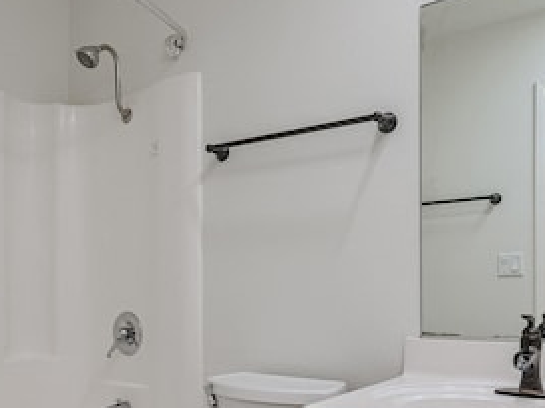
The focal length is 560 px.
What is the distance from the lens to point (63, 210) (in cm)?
227

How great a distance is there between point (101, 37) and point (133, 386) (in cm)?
146

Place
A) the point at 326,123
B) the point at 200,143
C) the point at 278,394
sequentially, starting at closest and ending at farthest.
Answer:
the point at 278,394 → the point at 326,123 → the point at 200,143

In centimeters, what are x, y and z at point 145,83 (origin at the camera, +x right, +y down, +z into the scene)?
(-49, -45, 222)

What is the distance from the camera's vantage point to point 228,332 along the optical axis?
1853mm

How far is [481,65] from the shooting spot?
154cm

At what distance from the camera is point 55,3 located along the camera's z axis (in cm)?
254

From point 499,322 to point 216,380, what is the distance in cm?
80

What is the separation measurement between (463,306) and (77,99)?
1892mm

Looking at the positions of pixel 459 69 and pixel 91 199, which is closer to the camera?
pixel 459 69

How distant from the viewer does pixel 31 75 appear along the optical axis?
7.96ft

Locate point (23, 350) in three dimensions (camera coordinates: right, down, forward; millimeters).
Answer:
(-985, 583, 2108)

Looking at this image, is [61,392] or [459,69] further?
[61,392]

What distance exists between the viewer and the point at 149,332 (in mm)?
2003

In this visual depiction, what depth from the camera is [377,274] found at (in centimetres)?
158

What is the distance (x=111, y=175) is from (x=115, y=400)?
2.89 feet

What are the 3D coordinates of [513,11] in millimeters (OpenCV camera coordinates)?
(612, -480, 1507)

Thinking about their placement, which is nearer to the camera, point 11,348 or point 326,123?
point 326,123

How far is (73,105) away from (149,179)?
60cm

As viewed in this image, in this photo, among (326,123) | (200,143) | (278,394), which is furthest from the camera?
(200,143)

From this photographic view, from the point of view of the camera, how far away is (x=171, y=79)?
207cm

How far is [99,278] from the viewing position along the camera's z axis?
2.19 metres

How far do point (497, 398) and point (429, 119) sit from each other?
76cm
